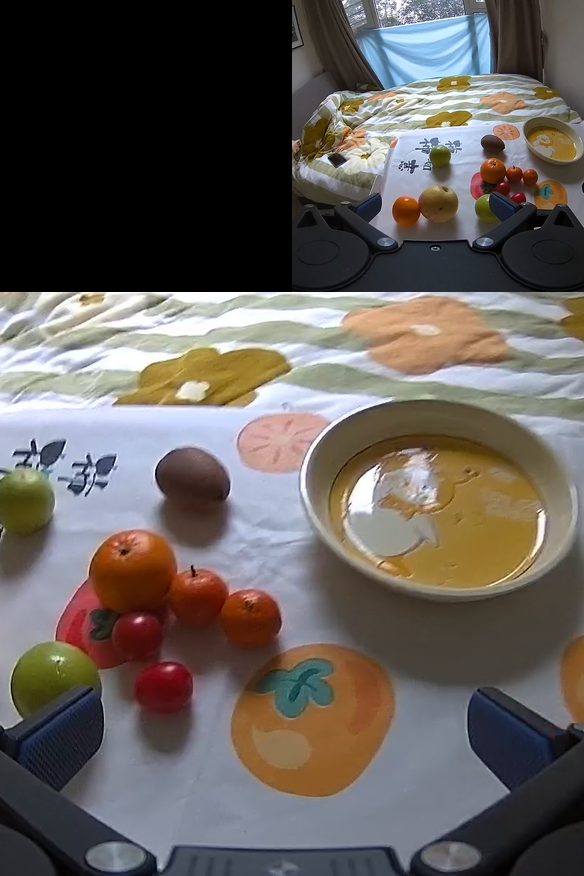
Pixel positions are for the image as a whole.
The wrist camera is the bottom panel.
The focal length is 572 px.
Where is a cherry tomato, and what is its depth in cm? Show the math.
Location: (137, 636)
Endpoints: (111, 638), (163, 638)
Apparent size = 163 - 111 = 52 px
Actual size: about 3.3 cm
Depth = focal length * actual size / apparent size = 572 * 3.3 / 52 = 36.3 cm
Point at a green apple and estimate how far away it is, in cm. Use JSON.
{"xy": [24, 501], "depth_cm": 41.1}
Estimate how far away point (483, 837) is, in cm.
6.1
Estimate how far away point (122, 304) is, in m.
1.08
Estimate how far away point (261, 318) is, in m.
0.98
